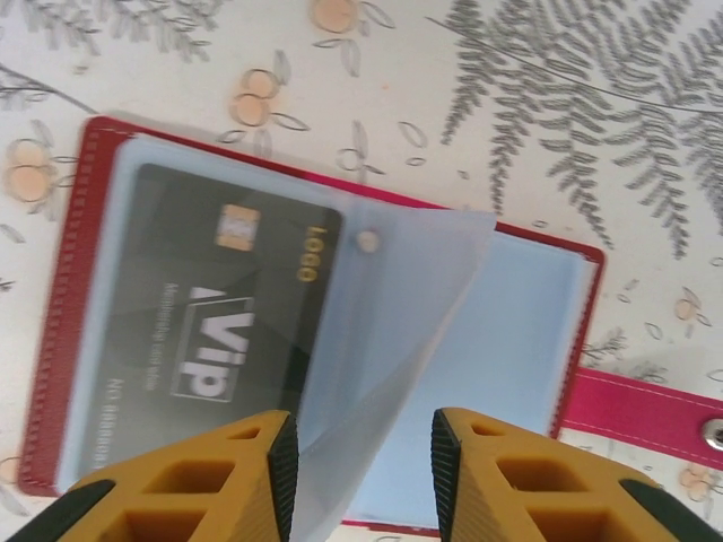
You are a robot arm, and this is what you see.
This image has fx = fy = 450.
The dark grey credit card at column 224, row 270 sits 56 millimeters from the gripper's fingertips.
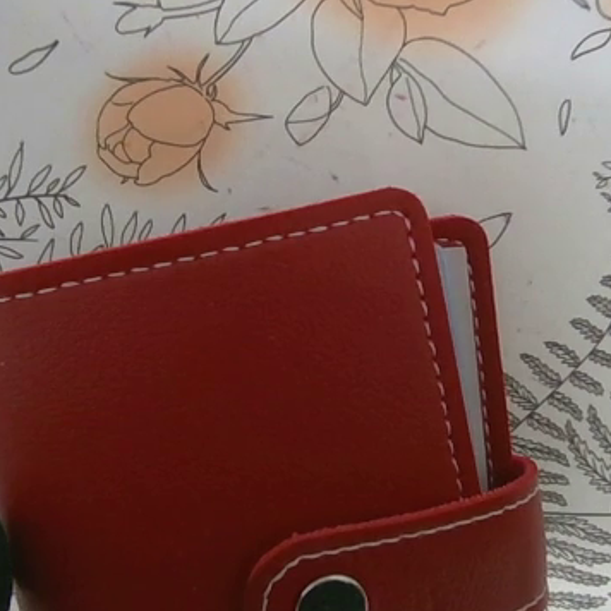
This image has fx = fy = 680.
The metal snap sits 9 millimeters from the gripper's fingertips.
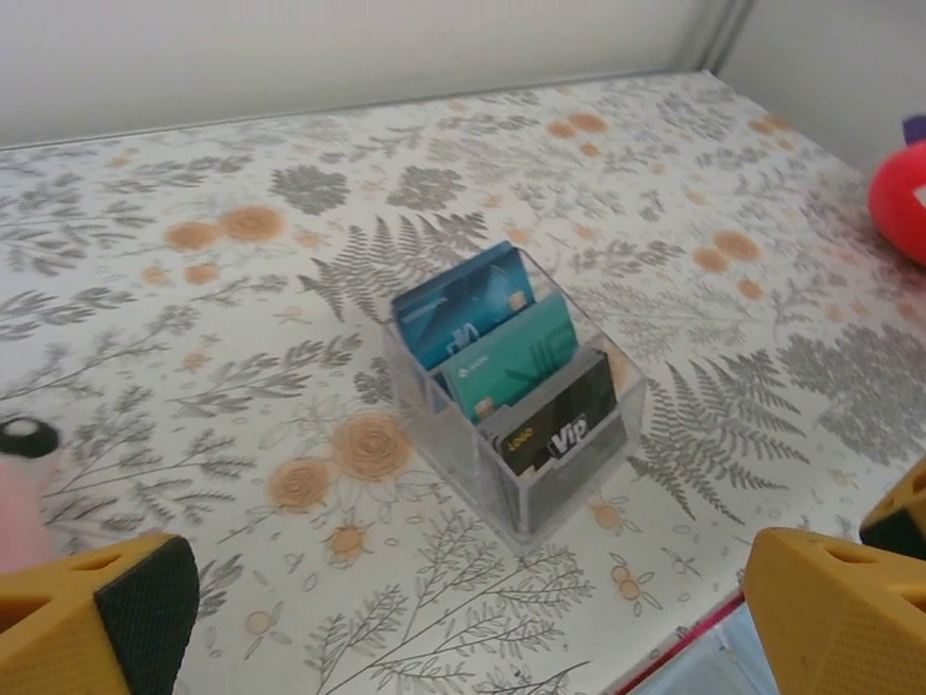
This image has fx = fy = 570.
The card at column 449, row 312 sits 199 millimeters from the gripper's fingertips.
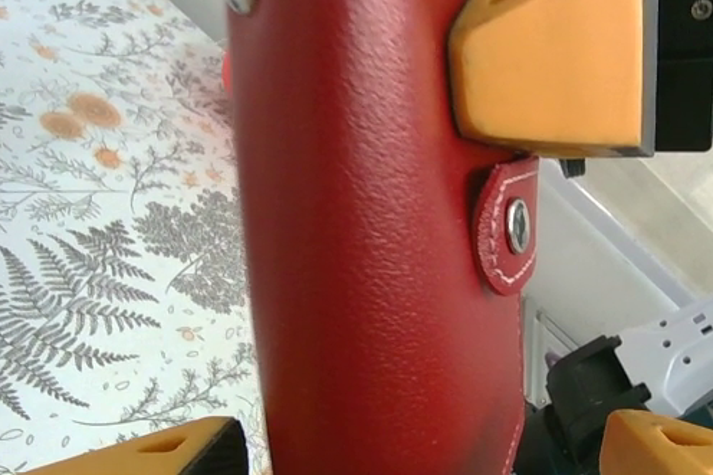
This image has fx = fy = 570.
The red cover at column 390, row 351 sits 32 millimeters from the gripper's fingertips.
